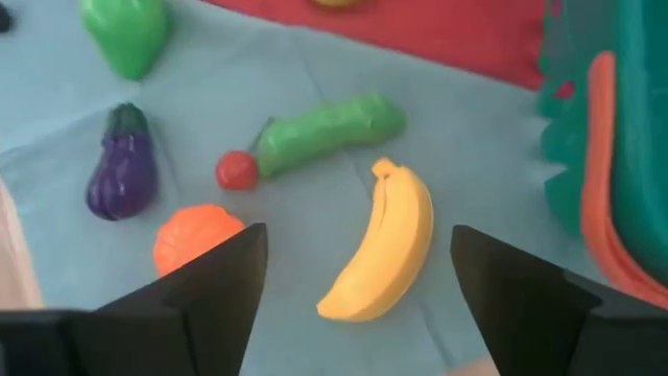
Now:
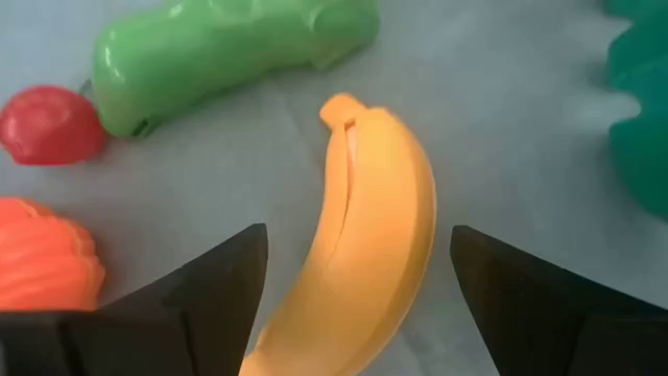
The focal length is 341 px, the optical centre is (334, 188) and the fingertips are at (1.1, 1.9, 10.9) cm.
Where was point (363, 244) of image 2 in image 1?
[391, 236]
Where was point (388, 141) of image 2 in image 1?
[407, 185]
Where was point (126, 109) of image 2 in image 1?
[274, 164]
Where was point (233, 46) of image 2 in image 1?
[329, 136]
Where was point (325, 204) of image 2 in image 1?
[371, 217]
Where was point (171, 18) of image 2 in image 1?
[302, 122]
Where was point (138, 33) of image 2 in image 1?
[286, 130]
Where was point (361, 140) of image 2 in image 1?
[392, 184]
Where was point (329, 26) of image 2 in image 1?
[378, 126]
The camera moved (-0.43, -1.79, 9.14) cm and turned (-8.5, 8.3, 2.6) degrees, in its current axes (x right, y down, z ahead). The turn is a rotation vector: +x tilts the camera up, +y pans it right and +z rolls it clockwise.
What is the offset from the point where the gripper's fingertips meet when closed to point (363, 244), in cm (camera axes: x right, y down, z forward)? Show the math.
Match in image 1: (391, 236)
Lens distortion: small
With the camera's turn undone = (391, 236) rotated by (8.5, -8.3, -2.6) degrees = (342, 183)
Disparity in y = 183 − 244 = -61 px
Pixels from centre = 183 − 188 = -5 px
Depth = (focal length × move down − pixels from centre × move ahead) ÷ disparity = (341 × (-1.79) − (-5) × 9.14) ÷ (-61) = (-610.39 − (-45.7)) ÷ (-61) = -564.69 ÷ (-61) = 9.3 cm
Right of the camera = (x − centre x) × depth ÷ focal length = (363 − 334) × 9.3 ÷ 341 = 0.8 cm
Down from the camera = (y − centre y) × depth ÷ focal length = (244 − 188) × 9.3 ÷ 341 = 1.5 cm
From the fingertips = (right, down, depth) − fingertips = (0.8, 1.5, 9.3) − (1.1, 1.9, 10.9) = (-0.3, -0.4, -1.6) cm
Between the fingers? yes
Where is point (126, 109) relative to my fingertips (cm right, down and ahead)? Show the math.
Match in image 1: (274, 164)
Lens distortion: small
With the camera's turn undone = (274, 164) rotated by (8.5, -8.3, -2.6) degrees = (217, 114)
Disparity in x = 217 − 126 = 91 px
Pixels from centre = 217 − 334 = -117 px
Depth = (focal length × move right − pixels from centre × move ahead) ÷ disparity = (341 × (-0.43) − (-117) × 9.14) ÷ 91 = (-146.63 − (-1069.38)) ÷ 91 = 922.75 ÷ 91 = 10.1 cm
Right of the camera = (x − centre x) × depth ÷ focal length = (126 − 334) × 10.1 ÷ 341 = -6.2 cm
Down from the camera = (y − centre y) × depth ÷ focal length = (109 − 188) × 10.1 ÷ 341 = -2.3 cm
From the fingertips = (right, down, depth) − fingertips = (-6.2, -2.3, 10.1) − (1.1, 1.9, 10.9) = (-7.3, -4.2, -0.8) cm
Between the fingers? no
